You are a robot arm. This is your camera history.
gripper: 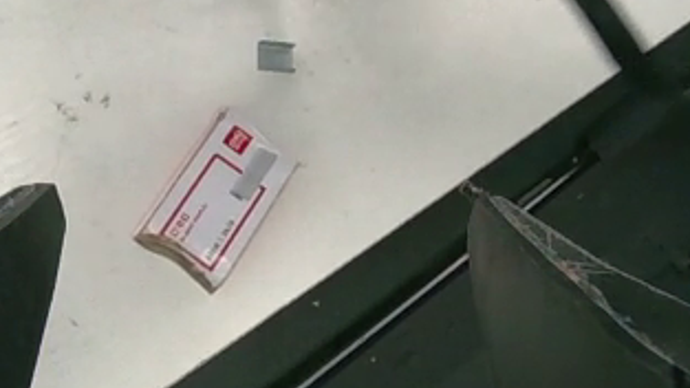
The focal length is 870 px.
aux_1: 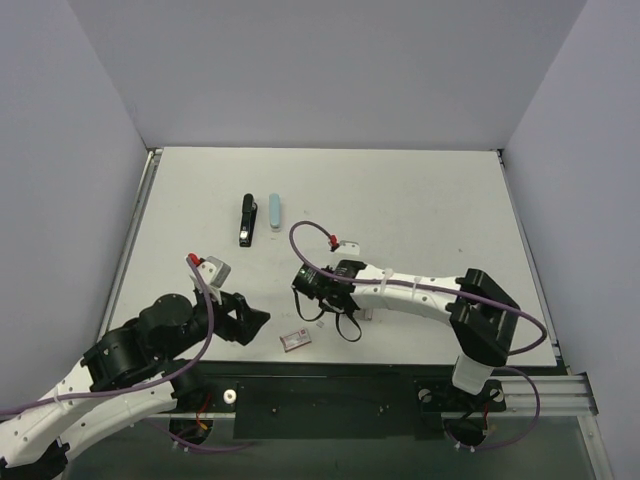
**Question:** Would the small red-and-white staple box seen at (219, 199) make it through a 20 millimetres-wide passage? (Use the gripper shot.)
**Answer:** No.

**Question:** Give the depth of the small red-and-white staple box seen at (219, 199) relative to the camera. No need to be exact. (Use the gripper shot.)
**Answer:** 360 millimetres.

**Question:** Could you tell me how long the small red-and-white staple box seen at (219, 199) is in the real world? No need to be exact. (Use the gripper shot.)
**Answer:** 64 millimetres.

